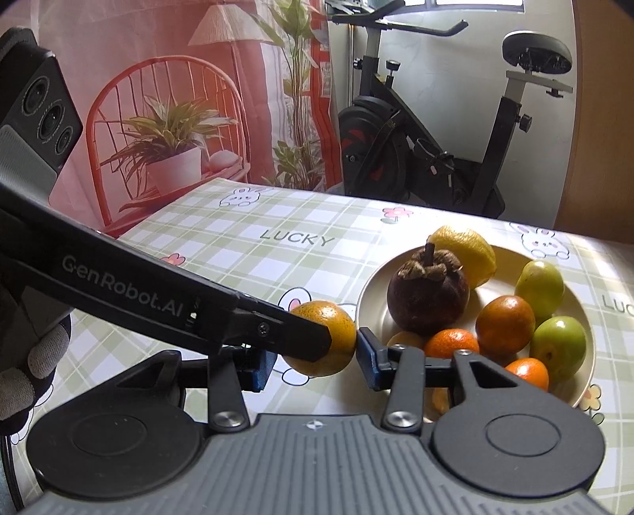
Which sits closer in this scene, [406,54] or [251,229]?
[251,229]

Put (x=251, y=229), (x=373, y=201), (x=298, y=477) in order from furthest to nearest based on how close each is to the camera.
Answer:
(x=373, y=201) > (x=251, y=229) > (x=298, y=477)

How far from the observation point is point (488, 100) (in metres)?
0.876

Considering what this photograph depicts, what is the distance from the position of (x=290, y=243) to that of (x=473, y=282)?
203 mm

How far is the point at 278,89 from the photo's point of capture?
0.770m

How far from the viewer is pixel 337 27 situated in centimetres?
109.2

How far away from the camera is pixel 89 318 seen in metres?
0.263

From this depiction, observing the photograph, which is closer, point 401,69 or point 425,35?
point 425,35

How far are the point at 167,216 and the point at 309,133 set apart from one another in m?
0.701

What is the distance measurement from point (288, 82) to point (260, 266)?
2.457 ft

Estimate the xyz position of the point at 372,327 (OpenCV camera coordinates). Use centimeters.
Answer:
(4.1, 4.7, 20.7)

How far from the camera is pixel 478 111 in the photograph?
0.939 m

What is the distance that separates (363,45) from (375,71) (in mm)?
410

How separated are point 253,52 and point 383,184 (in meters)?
0.732

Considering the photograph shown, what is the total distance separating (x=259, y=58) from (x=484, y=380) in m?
0.864

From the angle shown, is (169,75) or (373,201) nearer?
(373,201)

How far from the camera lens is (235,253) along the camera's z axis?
337 millimetres

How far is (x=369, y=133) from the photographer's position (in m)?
1.097

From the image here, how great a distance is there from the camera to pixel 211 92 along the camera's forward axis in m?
0.603

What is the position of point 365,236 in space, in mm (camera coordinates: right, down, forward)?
(58, -29, 335)

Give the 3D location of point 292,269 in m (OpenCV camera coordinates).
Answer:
(-0.023, 0.008, 0.300)

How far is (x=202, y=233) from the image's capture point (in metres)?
0.388

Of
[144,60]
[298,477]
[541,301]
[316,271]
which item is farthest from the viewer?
[144,60]
